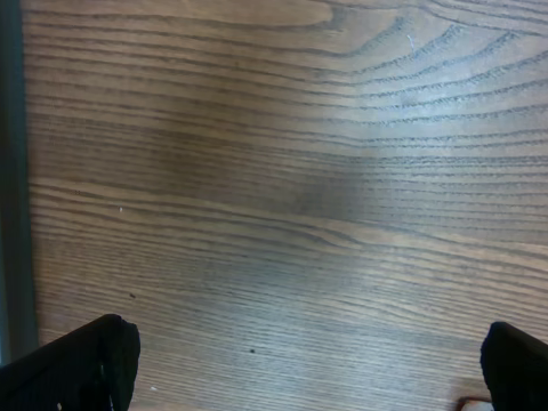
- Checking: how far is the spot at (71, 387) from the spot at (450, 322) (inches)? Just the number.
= 9.1
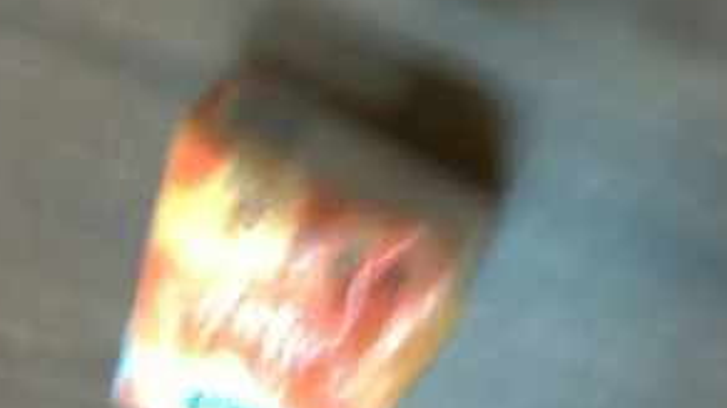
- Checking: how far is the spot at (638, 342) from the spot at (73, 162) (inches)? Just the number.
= 4.6
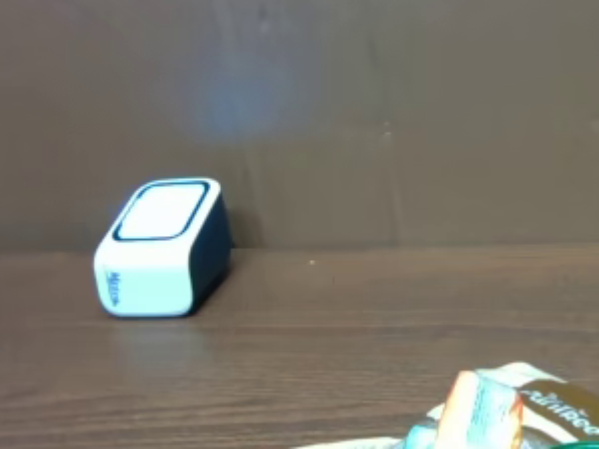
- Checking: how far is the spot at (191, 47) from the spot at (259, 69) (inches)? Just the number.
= 2.8
